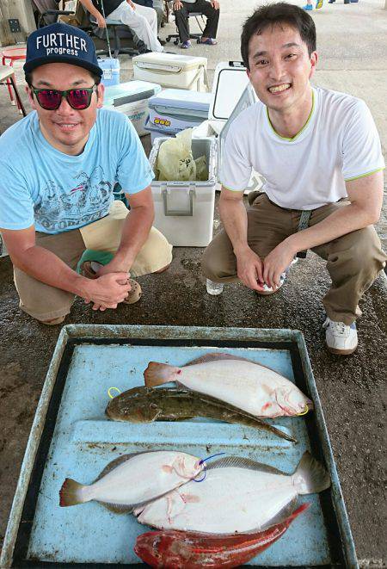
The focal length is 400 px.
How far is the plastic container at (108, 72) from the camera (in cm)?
439.5
